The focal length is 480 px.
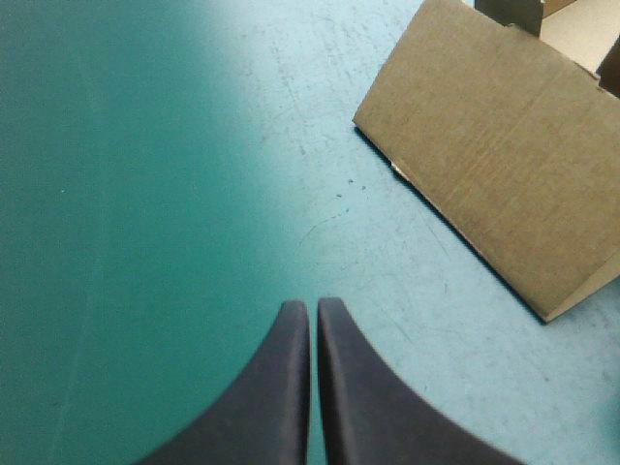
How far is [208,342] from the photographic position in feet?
0.88

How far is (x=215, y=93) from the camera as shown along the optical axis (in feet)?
1.29

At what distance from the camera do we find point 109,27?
477 millimetres

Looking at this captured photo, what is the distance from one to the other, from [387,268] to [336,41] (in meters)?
0.22

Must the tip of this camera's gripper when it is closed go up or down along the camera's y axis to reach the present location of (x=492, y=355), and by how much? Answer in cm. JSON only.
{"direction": "down", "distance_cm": 4.1}

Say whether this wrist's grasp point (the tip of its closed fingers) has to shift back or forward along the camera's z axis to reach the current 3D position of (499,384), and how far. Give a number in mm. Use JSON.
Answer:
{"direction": "forward", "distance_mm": 110}

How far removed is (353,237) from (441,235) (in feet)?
0.17

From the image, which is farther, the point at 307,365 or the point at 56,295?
the point at 56,295

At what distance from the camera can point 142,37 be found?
0.46 metres

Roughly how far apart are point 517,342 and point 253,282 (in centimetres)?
14.5

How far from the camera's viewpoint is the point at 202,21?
1.498ft

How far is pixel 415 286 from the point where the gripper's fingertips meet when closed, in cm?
15.8

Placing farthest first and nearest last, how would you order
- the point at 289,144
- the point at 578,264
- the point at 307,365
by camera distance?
the point at 289,144 > the point at 578,264 > the point at 307,365

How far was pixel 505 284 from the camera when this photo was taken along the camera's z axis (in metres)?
0.26

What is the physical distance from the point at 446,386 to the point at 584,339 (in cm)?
7.1

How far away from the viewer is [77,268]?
313 mm

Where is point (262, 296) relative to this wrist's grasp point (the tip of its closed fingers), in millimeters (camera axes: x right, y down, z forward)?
(-27, 20, 158)

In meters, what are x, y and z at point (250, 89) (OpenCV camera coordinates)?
(-0.045, -0.096, 0.389)

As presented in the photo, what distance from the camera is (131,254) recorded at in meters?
0.31

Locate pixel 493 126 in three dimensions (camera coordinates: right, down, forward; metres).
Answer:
(0.103, -0.045, 0.266)

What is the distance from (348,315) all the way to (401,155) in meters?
0.22

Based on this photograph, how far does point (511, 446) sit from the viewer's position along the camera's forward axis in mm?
215

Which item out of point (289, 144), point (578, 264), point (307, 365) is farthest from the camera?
point (289, 144)

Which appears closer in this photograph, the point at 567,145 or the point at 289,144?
the point at 567,145

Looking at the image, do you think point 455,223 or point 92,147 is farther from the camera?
point 92,147

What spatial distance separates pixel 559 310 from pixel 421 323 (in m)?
0.07

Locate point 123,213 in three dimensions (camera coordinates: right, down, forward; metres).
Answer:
(-0.127, 0.004, 0.334)
